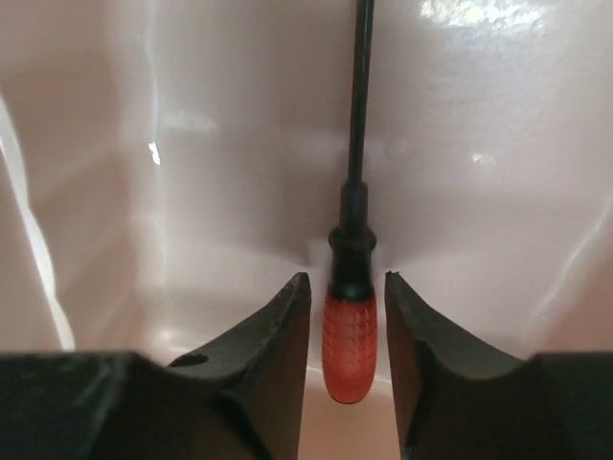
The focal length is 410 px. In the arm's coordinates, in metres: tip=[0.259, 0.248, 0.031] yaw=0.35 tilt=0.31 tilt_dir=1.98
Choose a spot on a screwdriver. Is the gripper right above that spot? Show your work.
Screwdriver: pixel (351, 311)
Where the gripper would land: (349, 283)
Gap right in the picture ≈ 0.001 m
Gap up in the picture ≈ -0.009 m
Picture right, in the arm's axes = (cos(yaw), sin(yaw)) = (cos(0.35), sin(0.35)) = (0.939, 0.343)
Picture up, in the arm's axes = (-sin(yaw), cos(yaw)) = (-0.343, 0.939)
Move = gap right · picture right + gap up · picture up = 0.001 · (0.939, 0.343) + (-0.009) · (-0.343, 0.939) = (0.004, -0.008) m
New position = tip + move = (0.259, 0.248) + (0.004, -0.008) = (0.263, 0.240) m
Length of the move = √(0.004² + (-0.008)²) = 0.009 m
Lined up (within 0.02 m)? 0.009 < 0.02, so yes
